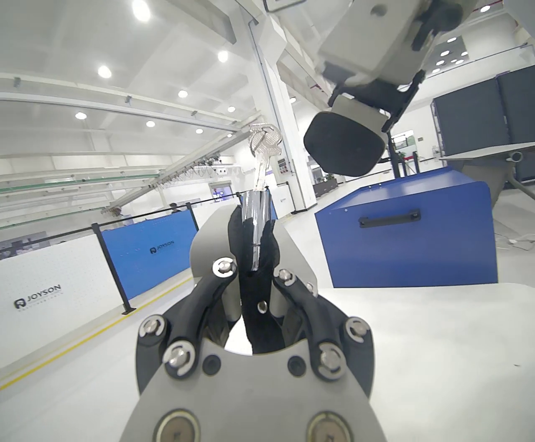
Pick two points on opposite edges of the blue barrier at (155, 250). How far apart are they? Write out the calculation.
Real size ≈ 100.2 cm
Endpoints: (145, 220), (166, 279)
Apparent size = √((166 − 145)² + (279 − 220)²) = 63 px
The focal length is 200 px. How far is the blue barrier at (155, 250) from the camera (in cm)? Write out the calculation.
Depth = focal length × real size / apparent size = 200 × 100.2 / 63 = 318.1 cm
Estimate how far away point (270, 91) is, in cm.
504.2
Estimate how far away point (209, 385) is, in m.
0.06
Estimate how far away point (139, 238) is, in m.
3.06
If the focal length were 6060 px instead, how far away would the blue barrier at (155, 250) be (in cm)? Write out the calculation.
Depth = focal length × real size / apparent size = 6060 × 100.2 / 63 = 9638.3 cm
